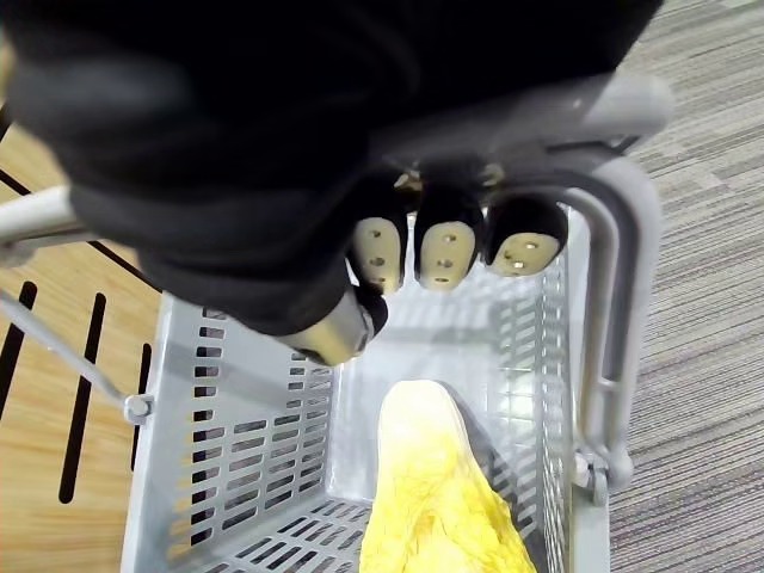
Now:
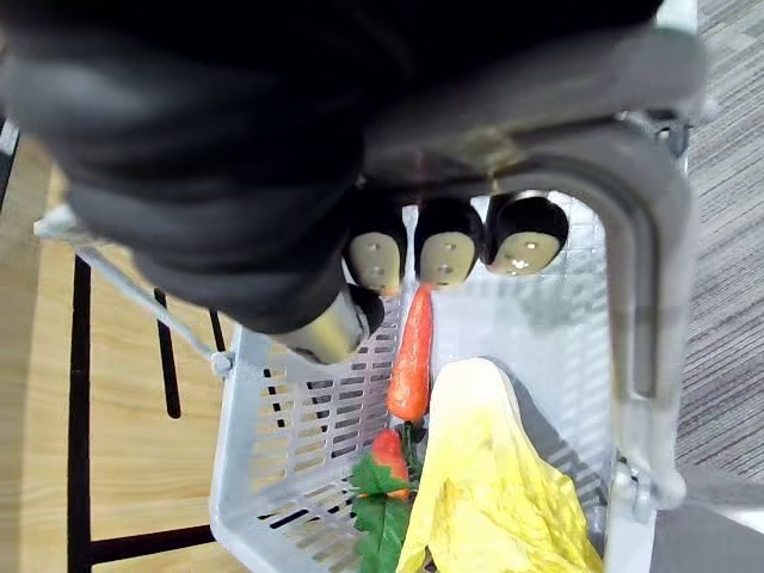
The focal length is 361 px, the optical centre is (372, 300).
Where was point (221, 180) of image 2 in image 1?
on the gripper
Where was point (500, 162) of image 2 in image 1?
on the gripper
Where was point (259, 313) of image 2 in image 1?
on the gripper
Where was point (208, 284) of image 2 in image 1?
on the gripper
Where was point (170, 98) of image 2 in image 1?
on the gripper
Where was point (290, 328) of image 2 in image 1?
on the gripper
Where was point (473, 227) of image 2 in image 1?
on the gripper
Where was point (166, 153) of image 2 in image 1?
on the gripper
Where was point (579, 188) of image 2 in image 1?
on the gripper
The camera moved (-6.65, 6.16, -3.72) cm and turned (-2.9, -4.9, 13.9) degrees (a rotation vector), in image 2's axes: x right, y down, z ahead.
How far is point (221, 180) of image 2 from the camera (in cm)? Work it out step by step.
Match in image 1: it moves with the camera, so can't triangulate
Estimated depth ≈ 4.9 cm
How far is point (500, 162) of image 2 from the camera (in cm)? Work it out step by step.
Match in image 1: it moves with the camera, so can't triangulate
Estimated depth ≈ 6.1 cm
